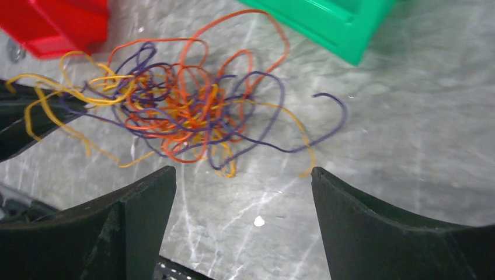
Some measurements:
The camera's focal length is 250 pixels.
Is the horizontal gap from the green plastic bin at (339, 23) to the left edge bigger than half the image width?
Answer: yes
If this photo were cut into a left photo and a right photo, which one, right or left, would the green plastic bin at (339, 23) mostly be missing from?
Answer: left
